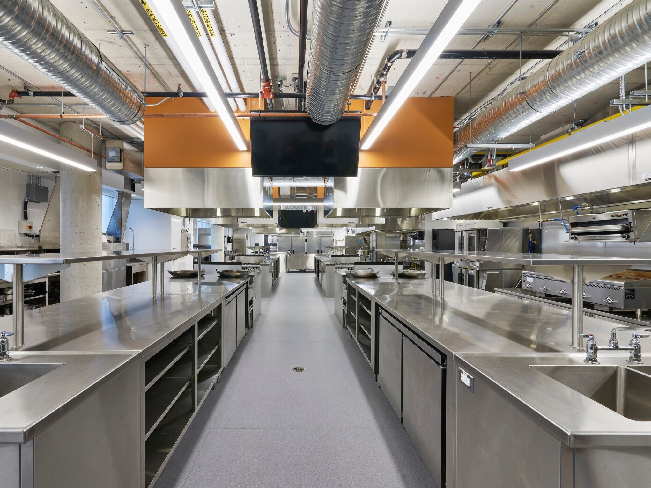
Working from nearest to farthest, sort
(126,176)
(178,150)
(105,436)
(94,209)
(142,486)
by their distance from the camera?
1. (105,436)
2. (142,486)
3. (178,150)
4. (94,209)
5. (126,176)

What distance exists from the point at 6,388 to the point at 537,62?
16.1 ft

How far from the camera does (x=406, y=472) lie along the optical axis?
5.80 ft

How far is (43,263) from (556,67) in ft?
12.0

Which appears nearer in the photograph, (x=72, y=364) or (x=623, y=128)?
(x=72, y=364)

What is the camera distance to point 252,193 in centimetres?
378

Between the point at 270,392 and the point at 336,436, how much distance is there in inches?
30.4

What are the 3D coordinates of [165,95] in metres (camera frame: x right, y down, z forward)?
(-1.85, -1.70, 3.14)

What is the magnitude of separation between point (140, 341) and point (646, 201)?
16.4 feet

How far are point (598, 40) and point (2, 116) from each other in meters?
5.86

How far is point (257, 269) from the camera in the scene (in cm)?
577

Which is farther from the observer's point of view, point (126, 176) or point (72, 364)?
point (126, 176)

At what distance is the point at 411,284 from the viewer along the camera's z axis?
374 cm

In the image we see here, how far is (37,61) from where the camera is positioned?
67.7 inches

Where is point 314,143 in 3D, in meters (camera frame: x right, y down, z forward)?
(-0.16, -1.19, 3.45)

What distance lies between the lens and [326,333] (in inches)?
170

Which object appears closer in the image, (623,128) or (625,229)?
(623,128)

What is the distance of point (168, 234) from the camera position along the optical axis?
28.0 feet

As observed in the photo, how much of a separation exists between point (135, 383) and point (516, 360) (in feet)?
5.58

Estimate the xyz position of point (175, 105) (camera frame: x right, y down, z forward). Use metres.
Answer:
(-1.99, -1.82, 3.61)

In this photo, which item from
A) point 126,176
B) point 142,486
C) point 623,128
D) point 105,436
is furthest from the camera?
point 126,176

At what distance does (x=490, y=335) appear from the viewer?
173 centimetres

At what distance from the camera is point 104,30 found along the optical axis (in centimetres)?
251
